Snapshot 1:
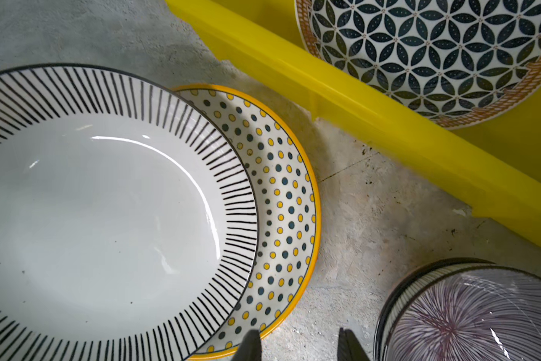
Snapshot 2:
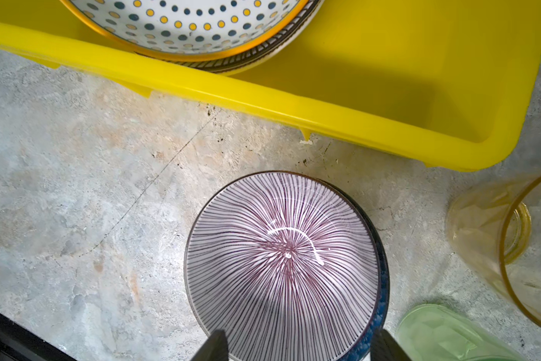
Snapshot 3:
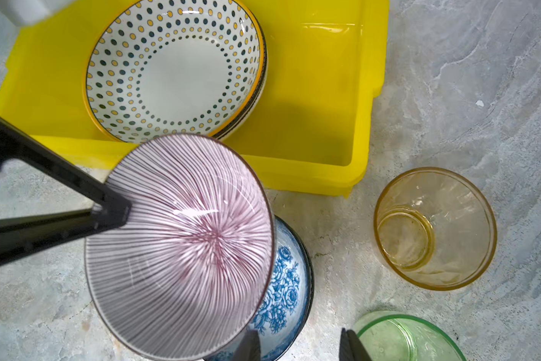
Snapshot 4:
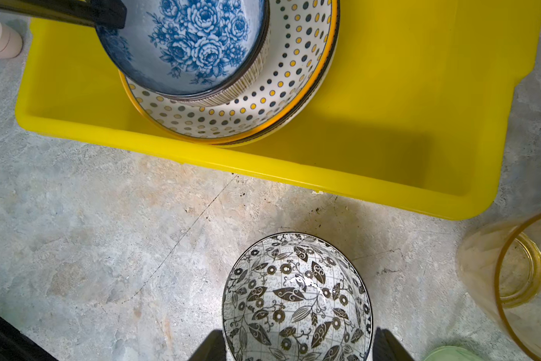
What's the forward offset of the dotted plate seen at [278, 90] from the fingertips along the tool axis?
about 19.1 cm
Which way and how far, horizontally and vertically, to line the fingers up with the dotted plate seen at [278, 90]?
1.5 cm to the left; 6.3 cm up
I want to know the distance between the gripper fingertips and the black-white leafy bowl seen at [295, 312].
about 15.7 cm
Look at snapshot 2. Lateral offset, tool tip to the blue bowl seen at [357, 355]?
3.4 cm to the right
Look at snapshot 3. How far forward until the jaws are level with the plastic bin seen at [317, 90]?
about 27.8 cm
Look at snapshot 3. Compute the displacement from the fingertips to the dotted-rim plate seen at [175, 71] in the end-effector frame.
14.7 cm to the left; 7.4 cm up; 28.9 cm forward
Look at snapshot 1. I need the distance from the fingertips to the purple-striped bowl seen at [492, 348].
about 15.9 cm
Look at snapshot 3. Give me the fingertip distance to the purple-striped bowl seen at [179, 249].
about 11.7 cm
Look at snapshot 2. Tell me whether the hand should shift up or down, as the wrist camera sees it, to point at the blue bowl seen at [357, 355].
down
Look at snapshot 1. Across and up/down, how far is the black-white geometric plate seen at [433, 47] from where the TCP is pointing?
11.4 cm to the right; 9.5 cm up
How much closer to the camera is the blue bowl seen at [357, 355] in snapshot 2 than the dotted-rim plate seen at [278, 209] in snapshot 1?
6.5 cm
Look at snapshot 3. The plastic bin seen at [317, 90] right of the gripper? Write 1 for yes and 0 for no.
1
